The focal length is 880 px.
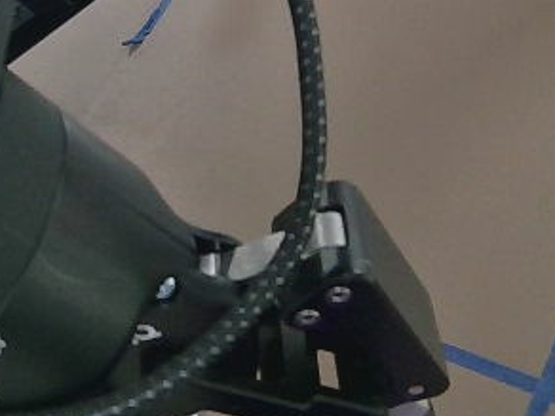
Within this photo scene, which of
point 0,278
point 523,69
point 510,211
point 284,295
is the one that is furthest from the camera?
point 523,69

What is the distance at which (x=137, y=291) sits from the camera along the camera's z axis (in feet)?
0.65

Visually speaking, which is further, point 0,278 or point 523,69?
point 523,69

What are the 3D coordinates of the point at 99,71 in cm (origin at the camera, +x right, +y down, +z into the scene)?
(-15.5, -12.0, 75.2)

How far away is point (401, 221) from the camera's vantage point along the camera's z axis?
60.0 centimetres

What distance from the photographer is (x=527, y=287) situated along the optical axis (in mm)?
556

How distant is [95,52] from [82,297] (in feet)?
2.01

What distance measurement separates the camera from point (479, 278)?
22.29 inches

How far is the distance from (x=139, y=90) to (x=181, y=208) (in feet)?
0.43

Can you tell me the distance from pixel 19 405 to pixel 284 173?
0.46 metres

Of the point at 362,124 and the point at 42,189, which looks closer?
the point at 42,189

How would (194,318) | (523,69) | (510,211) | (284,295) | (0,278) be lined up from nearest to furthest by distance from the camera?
(0,278), (194,318), (284,295), (510,211), (523,69)

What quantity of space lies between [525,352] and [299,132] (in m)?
0.23

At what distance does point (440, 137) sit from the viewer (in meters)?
0.63

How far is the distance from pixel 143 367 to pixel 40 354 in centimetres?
2.7

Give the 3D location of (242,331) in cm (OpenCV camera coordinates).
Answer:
(-0.8, 2.8, 20.4)

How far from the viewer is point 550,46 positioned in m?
0.64

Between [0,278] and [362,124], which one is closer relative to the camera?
[0,278]

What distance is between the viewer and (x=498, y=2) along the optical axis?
2.222 ft

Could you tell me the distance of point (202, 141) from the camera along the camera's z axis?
0.68m

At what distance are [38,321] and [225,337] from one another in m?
0.04

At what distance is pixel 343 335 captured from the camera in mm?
238

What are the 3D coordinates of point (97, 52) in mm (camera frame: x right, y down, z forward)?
(-159, -139, 766)
